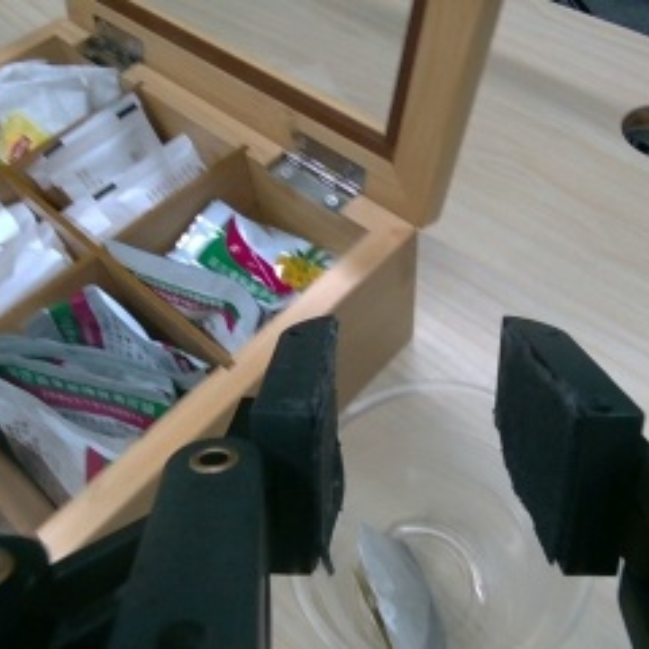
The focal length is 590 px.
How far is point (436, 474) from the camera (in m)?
0.236
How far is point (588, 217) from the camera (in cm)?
30.7
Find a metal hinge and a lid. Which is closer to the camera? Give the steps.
Metal hinge: pixel (317, 171), depth ≈ 22.5 cm
Lid: pixel (344, 74), depth ≈ 38.2 cm
Comparison: 22.5 < 38.2
Closer to the camera: metal hinge
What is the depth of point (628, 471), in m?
0.071
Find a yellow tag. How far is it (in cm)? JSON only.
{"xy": [14, 136], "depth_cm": 26.1}
